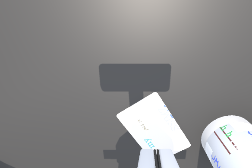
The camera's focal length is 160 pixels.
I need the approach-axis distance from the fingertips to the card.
around 3.3 inches

